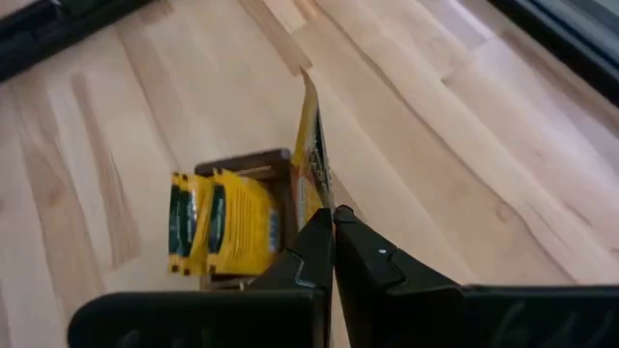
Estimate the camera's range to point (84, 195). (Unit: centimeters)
30.1 cm
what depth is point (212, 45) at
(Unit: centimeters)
34.6 cm
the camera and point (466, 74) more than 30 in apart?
no
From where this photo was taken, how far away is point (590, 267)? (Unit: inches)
8.8 in
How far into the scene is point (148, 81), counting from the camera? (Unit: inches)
13.4 in
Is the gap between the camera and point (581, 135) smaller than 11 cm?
no
